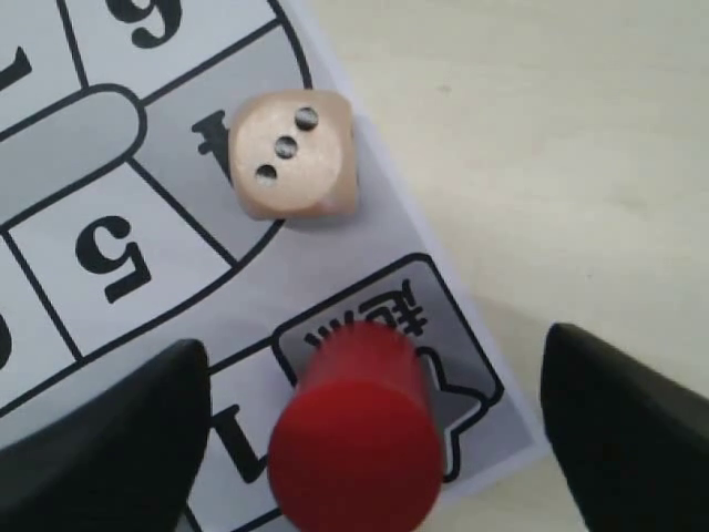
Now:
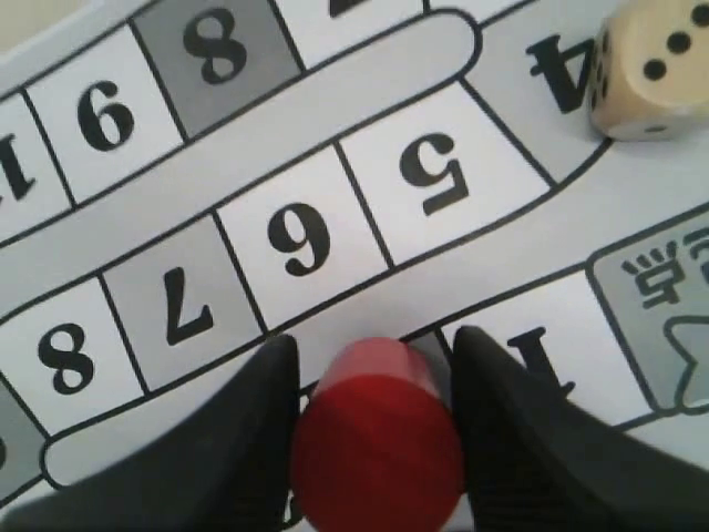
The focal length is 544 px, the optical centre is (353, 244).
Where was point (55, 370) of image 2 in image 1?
out of view
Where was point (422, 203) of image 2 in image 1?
[104, 290]
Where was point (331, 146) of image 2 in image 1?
[1, 236]
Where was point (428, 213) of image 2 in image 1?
[111, 300]
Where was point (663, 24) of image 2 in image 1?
[269, 131]
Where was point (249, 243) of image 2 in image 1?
out of view
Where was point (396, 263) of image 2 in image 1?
[83, 354]
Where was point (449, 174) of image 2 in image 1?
[129, 258]
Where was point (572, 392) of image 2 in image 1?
[266, 465]
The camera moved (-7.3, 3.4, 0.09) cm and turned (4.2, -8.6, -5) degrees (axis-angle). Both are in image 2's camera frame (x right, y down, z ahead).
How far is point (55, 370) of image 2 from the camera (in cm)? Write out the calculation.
Same point in image 1: out of view, so can't triangulate
Estimated depth: about 19.5 cm
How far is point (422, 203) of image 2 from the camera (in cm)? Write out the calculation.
Same point in image 1: (104, 290)
Lens distortion: small
With the camera's turn undone = (104, 290) rotated by (-4.2, 8.6, 5) degrees = (191, 309)
Disparity in x = 191 - 422 = -231 px
Pixels from centre = 191 - 353 = -162 px
Depth = (focal length * move right - pixels from centre * move ahead) / disparity = (544 * (-7.3) - (-162) * 0.09) / (-231) = (-3971.2 - (-14.58)) / (-231) = -3956.62 / (-231) = 17.1 cm
